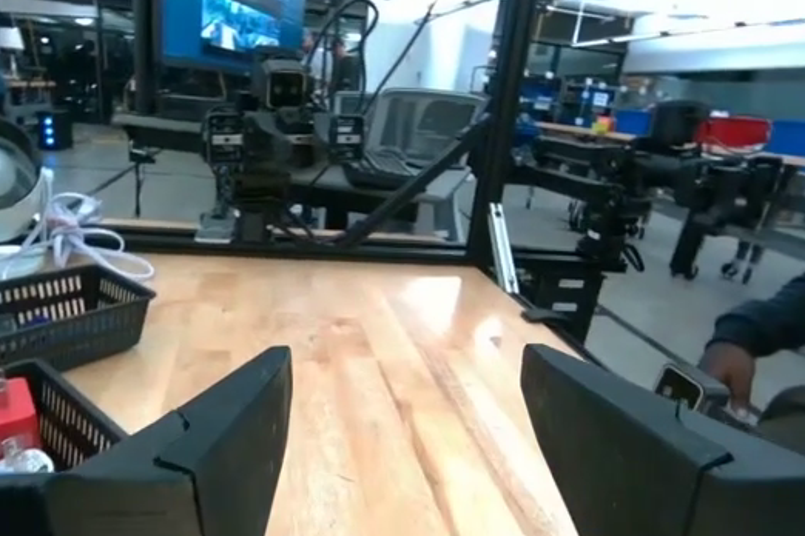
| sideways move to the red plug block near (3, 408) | left: 21.2 cm |
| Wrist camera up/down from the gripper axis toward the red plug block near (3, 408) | down |
